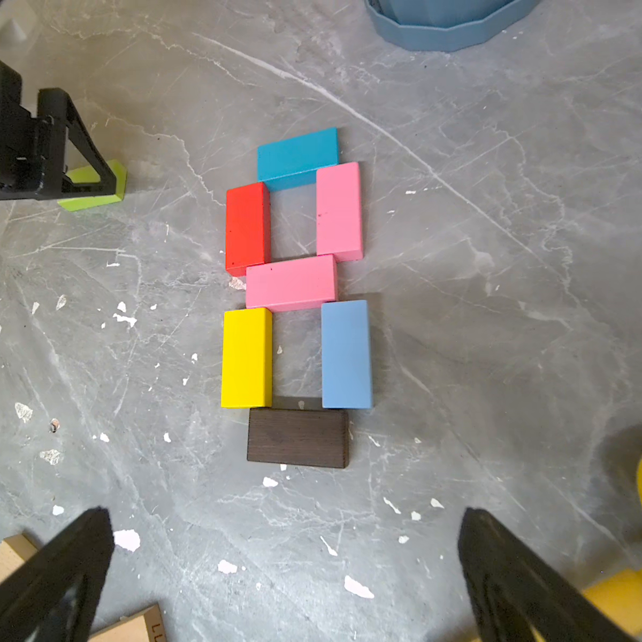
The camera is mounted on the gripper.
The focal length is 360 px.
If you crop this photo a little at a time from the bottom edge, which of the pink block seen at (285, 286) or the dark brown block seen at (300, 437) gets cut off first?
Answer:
the dark brown block
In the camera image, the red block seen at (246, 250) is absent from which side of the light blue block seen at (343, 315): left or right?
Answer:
right
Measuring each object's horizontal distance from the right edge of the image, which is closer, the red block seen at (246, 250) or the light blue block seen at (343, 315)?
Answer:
the light blue block
